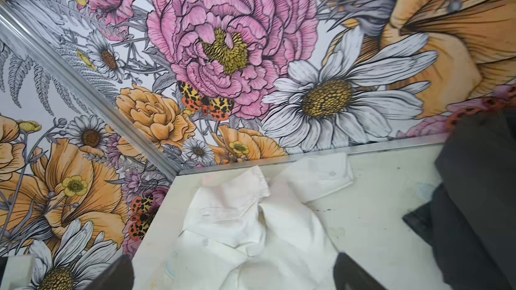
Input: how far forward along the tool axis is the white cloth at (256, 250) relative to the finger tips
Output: The white cloth at (256, 250): 20.9 cm.
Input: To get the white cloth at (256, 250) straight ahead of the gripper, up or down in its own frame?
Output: In the gripper frame, pointing straight at the white cloth at (256, 250) requires the gripper to move down.
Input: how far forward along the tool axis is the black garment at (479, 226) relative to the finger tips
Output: The black garment at (479, 226): 11.8 cm.
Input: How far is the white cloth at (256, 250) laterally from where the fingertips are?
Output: Looks like 4.8 cm to the right.
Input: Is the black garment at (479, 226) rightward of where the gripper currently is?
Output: yes
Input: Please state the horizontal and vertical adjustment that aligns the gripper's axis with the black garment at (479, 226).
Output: It's 29.8 cm to the right and 10.4 cm down in the gripper's frame.
